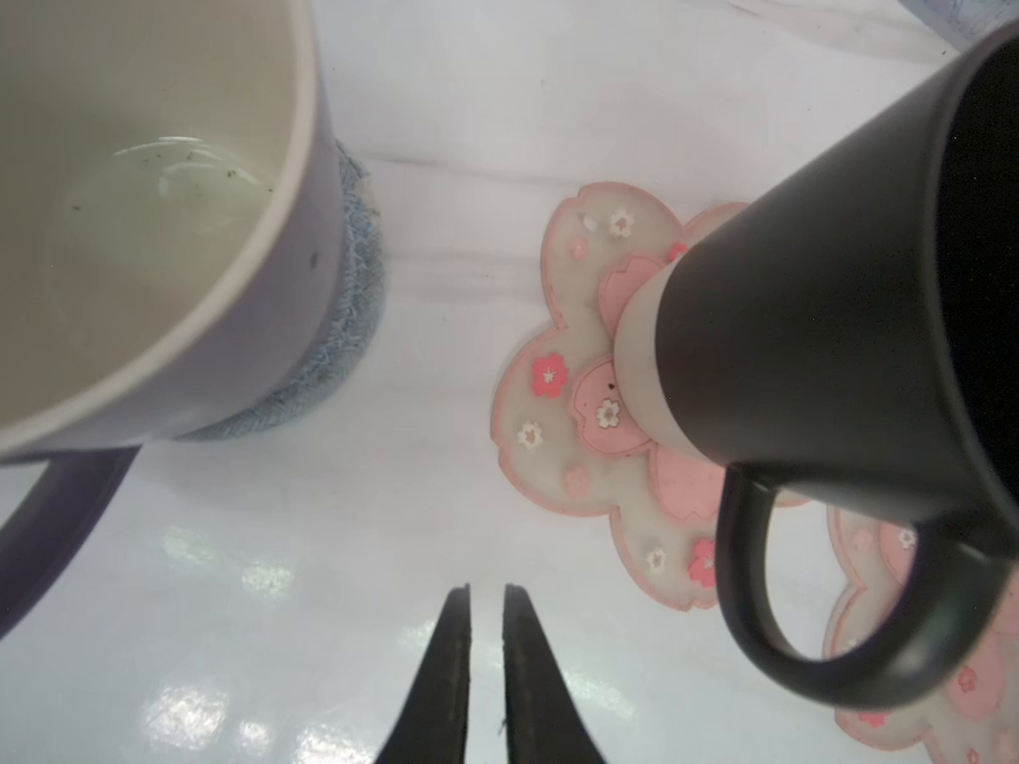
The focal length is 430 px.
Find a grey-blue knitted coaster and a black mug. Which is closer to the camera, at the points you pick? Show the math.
Grey-blue knitted coaster: pixel (361, 293), depth ≈ 14.1 cm
Black mug: pixel (879, 332), depth ≈ 6.4 cm
Comparison: 6.4 < 14.1
Closer: black mug
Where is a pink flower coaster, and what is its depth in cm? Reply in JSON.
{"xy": [972, 720], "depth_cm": 18.6}
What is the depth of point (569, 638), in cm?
14.8
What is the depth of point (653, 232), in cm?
16.9
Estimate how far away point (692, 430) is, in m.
0.121
